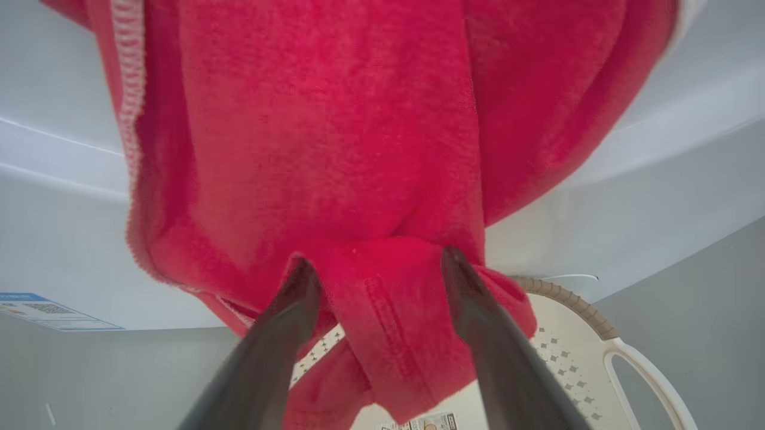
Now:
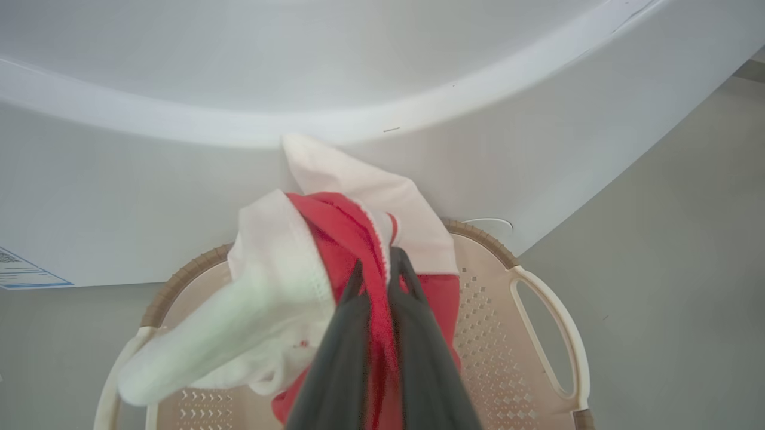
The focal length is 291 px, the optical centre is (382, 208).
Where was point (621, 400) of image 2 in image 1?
out of view
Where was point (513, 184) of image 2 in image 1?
[618, 252]
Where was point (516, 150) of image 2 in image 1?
[638, 225]
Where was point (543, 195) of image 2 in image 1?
[646, 260]
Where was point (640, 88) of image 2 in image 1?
out of view
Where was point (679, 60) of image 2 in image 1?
out of view
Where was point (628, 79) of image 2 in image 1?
out of view
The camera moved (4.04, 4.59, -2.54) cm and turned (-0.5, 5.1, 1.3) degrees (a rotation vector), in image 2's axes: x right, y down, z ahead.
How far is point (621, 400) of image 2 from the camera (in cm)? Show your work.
Match in image 1: out of view, so can't triangulate
Estimated depth ≈ 34.5 cm
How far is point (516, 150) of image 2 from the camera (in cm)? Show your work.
Match in image 1: (638, 225)
Lens distortion: too large to triangulate
Estimated depth ≈ 20.4 cm
